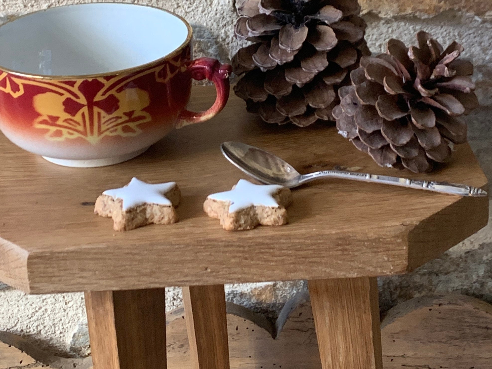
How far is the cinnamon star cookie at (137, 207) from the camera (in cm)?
40.3
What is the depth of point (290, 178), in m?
0.446
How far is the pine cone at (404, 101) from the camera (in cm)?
44.6
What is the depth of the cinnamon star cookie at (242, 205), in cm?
39.8
